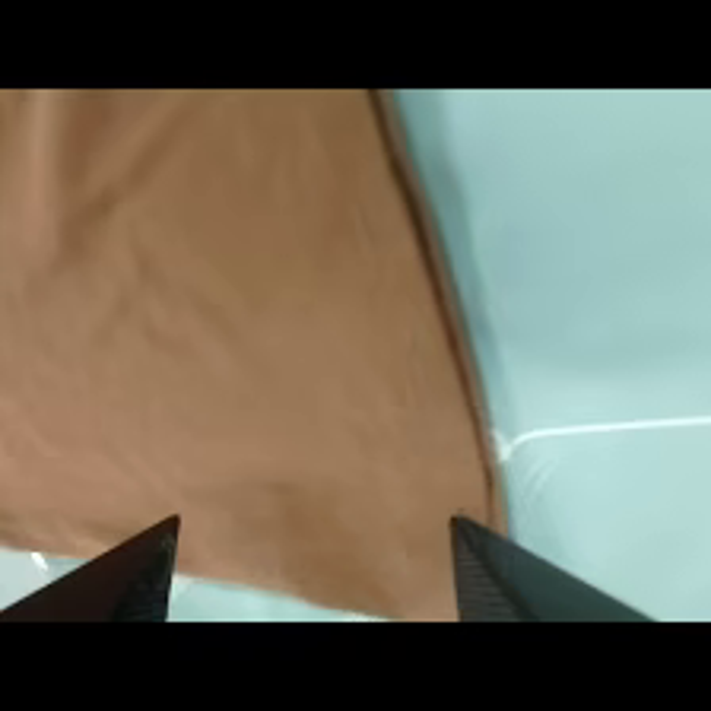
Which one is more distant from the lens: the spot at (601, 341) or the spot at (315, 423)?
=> spot at (315, 423)
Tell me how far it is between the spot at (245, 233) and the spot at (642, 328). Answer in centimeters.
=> 13.5
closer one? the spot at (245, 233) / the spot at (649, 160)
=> spot at (649, 160)
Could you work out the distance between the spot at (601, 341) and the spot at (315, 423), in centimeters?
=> 11.5
